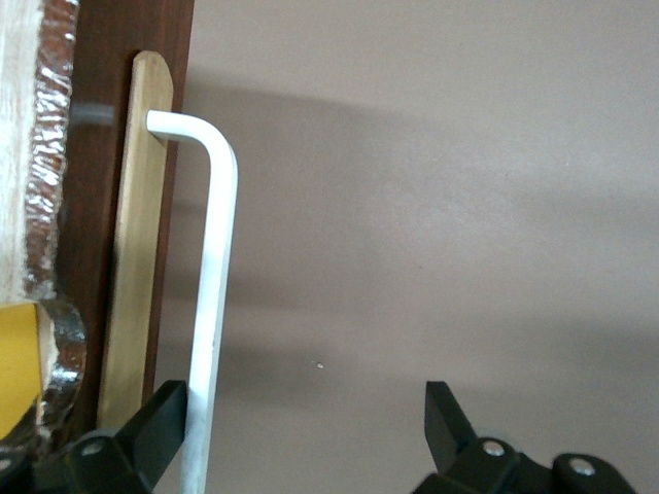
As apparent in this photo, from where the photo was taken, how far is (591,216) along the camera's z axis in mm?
304

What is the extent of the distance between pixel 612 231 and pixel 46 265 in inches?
13.93

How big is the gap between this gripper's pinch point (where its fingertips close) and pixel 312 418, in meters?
0.152

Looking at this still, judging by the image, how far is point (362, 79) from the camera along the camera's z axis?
0.296 meters

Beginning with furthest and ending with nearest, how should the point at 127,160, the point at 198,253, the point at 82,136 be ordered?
the point at 198,253 → the point at 127,160 → the point at 82,136

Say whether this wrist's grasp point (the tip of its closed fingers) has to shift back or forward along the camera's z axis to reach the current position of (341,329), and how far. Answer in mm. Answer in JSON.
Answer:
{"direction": "forward", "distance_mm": 136}

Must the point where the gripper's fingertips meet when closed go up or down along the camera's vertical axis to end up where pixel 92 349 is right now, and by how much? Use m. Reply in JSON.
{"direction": "up", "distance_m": 0.029}

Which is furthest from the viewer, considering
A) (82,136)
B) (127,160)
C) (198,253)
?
(198,253)

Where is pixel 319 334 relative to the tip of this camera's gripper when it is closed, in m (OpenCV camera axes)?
(0.001, 0.001, 0.136)

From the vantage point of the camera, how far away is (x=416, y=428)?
0.999 ft

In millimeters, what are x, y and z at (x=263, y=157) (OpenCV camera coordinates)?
(-52, -69, 295)

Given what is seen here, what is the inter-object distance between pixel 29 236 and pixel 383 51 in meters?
0.267

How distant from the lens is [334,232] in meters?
0.298

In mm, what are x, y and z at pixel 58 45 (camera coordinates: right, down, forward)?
(-75, -56, 108)

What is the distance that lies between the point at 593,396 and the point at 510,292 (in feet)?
0.348

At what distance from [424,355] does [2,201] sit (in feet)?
0.883

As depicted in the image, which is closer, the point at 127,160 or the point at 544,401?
the point at 127,160

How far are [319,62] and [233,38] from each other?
0.066m

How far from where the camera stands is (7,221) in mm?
107

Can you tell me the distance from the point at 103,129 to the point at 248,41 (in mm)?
203

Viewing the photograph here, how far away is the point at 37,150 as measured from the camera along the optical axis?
0.107 m

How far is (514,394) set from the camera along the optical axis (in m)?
0.306

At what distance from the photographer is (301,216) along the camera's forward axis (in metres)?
0.297

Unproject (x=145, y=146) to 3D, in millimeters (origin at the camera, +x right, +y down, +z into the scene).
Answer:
(-68, -38, 145)

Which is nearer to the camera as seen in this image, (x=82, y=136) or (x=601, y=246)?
(x=82, y=136)

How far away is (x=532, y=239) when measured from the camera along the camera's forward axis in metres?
0.303

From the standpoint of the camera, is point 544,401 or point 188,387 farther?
point 544,401
